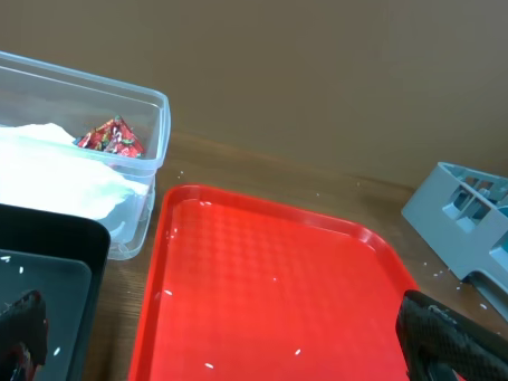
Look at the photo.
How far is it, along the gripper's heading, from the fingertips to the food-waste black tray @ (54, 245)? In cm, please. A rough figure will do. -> The food-waste black tray @ (54, 245): 18 cm.
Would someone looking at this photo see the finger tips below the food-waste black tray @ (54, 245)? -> Yes.
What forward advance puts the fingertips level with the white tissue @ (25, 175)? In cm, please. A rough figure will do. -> Approximately 19 cm.
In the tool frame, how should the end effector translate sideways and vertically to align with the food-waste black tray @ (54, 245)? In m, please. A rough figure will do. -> It's 0.14 m to the left and 0.11 m down in the gripper's frame.
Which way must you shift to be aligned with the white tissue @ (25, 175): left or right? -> Should be left.
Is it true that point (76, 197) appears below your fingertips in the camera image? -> No.
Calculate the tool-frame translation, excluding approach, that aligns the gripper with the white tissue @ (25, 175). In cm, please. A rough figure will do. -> In the gripper's own frame, pointing the fingers straight at the white tissue @ (25, 175) calls for a shift of 16 cm to the left and 5 cm down.
